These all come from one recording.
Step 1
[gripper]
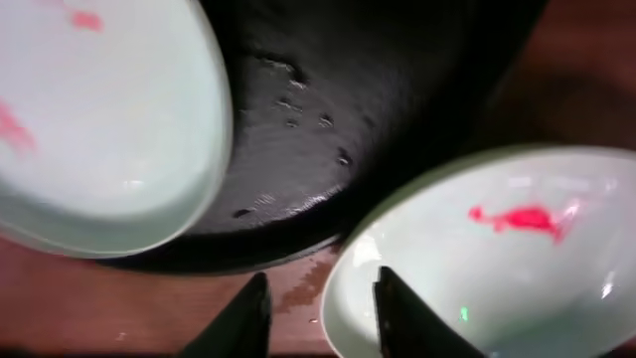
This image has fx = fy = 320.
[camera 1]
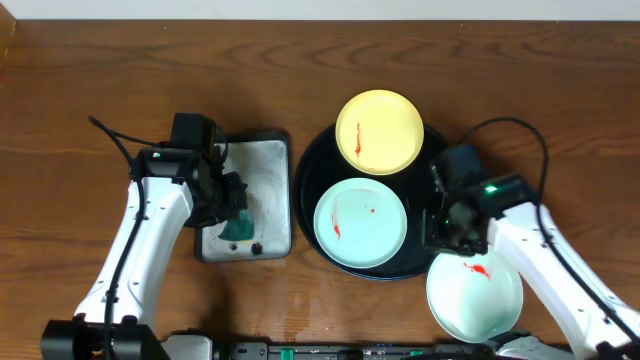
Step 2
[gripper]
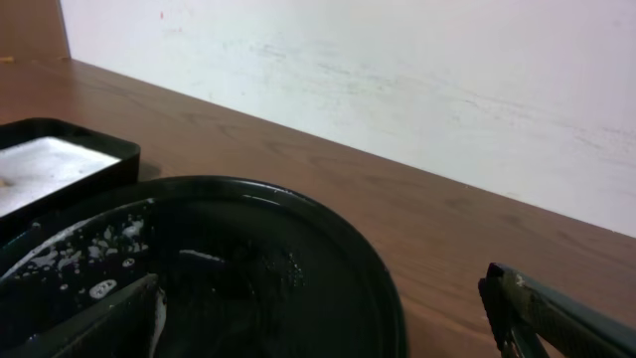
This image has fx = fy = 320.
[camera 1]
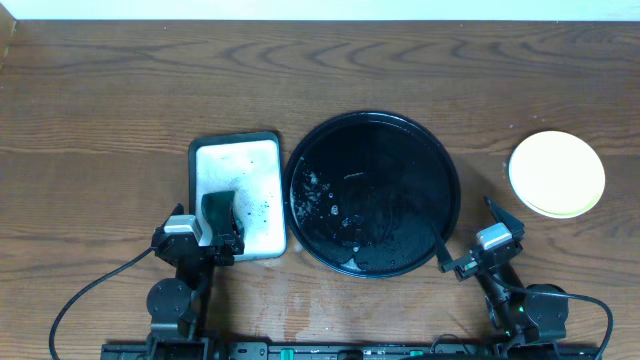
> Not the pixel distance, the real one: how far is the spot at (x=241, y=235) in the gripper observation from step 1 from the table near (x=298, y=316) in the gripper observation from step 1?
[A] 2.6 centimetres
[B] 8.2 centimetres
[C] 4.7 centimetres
B
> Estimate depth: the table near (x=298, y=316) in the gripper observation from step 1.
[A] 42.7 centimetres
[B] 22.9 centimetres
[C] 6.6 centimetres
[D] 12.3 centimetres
B
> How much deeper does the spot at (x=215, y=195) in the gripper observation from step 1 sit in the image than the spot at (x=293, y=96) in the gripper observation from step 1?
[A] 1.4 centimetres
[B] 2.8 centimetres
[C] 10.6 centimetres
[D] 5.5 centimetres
B
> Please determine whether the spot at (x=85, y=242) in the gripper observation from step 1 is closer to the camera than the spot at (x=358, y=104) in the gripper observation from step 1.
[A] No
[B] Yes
A
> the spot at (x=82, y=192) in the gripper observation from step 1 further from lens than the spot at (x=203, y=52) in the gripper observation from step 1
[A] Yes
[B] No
A
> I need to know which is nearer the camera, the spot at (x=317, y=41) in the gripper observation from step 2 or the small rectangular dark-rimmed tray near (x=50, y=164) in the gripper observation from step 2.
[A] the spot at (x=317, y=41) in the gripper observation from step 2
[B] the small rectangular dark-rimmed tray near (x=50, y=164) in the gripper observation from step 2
B
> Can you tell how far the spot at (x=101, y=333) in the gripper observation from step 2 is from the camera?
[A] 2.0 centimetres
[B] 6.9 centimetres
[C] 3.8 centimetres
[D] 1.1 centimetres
B
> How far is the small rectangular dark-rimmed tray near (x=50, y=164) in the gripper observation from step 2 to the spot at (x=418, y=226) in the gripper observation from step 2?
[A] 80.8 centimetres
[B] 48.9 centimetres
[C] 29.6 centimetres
B
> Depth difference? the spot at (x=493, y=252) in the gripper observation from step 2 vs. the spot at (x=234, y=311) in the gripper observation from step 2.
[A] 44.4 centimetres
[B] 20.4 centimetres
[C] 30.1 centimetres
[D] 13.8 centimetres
D
